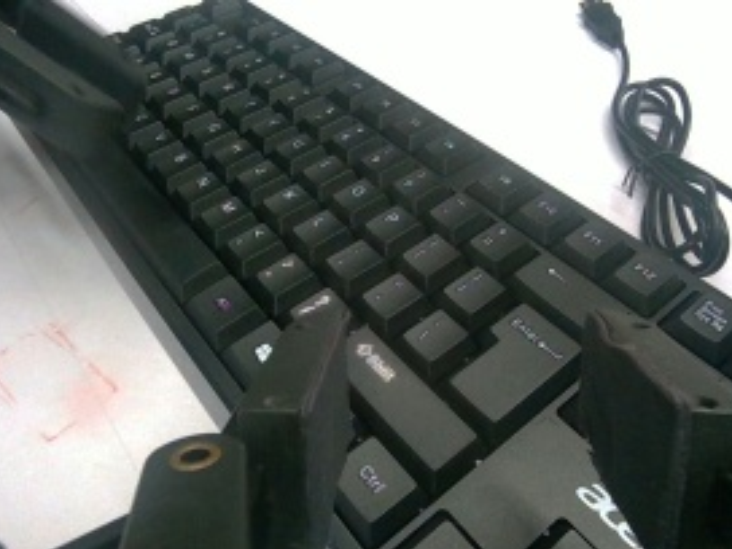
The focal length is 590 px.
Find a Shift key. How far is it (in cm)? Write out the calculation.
Pixel: (415, 423)
Opposite edges: (377, 434), (427, 385)
Size in pixels = √((427 − 377)² + (434 − 385)²) = 70 px
Real size ≈ 1.8 cm
Depth = focal length × real size / size in pixels = 590 × 1.8 / 70 = 15.2 cm
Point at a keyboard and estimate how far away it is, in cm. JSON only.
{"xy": [286, 195], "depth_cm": 20.0}
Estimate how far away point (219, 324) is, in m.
0.17
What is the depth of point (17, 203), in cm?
23.6
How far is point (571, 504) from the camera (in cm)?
13.3
